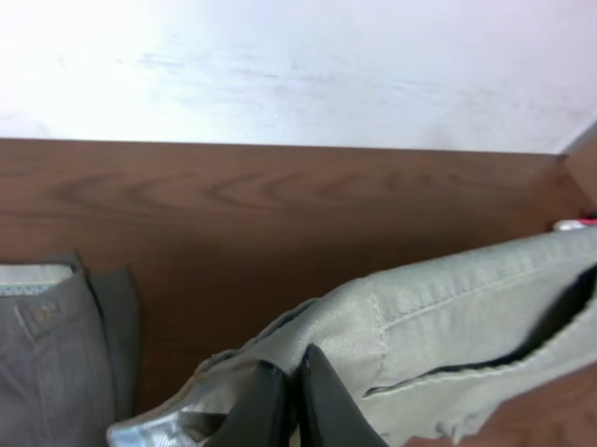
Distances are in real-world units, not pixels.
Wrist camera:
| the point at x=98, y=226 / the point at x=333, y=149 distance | 43.1 centimeters |
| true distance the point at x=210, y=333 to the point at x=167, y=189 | 22.9 centimeters |
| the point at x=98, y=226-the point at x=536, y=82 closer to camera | the point at x=98, y=226 |
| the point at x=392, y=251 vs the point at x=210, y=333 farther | the point at x=392, y=251 |
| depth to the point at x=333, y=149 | 76.5 centimeters |
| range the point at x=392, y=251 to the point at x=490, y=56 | 37.1 centimeters |
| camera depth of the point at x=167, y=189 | 59.5 centimeters |
